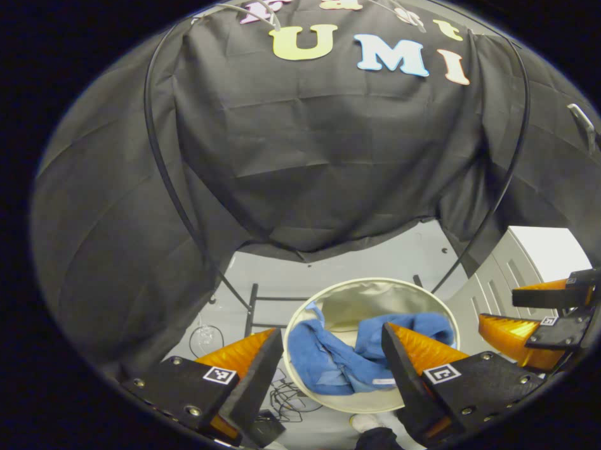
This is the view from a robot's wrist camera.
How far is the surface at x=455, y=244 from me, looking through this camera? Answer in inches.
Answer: Approximately 43.0 in.
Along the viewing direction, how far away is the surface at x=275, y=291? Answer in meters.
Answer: Approximately 1.116 m.
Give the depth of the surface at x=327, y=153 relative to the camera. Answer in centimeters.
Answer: Approximately 83.3 cm.
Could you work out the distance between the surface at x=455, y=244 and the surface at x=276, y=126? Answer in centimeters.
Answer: Approximately 136.0 cm.
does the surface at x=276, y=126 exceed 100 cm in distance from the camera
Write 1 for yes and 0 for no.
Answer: 0
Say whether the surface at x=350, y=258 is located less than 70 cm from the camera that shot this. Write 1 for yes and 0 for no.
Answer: 0
